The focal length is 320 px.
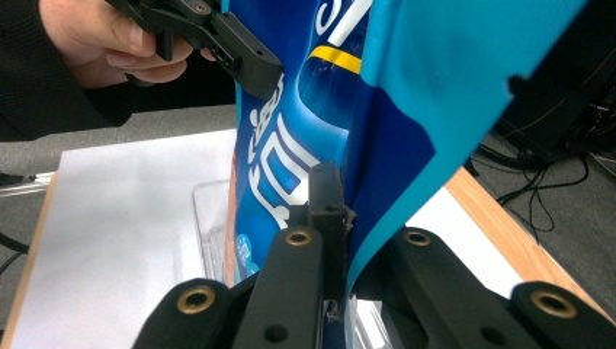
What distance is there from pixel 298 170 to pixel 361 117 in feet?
0.168

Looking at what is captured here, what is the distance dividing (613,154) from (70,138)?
2.567 metres

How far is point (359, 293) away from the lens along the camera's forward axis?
81 mm

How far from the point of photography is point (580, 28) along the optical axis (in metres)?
1.098

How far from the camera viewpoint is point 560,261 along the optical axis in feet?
3.686

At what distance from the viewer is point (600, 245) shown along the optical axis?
1.186 metres

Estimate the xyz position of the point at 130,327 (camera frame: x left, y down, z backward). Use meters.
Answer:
(0.163, 0.141, -0.288)

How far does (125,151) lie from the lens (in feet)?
1.468

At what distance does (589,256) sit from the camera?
3.756 feet

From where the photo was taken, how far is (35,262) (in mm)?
326

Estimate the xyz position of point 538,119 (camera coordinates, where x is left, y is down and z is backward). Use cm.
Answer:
(-98.0, -23.0, -133.0)

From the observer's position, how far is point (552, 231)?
1.216m

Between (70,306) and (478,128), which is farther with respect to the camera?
(70,306)

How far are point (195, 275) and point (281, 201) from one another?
247mm

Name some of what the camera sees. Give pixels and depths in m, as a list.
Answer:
- bag (406,109): 0.056 m

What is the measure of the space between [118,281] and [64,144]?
1318 mm

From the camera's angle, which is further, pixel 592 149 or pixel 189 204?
pixel 592 149

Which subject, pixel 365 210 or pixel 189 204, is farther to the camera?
pixel 189 204
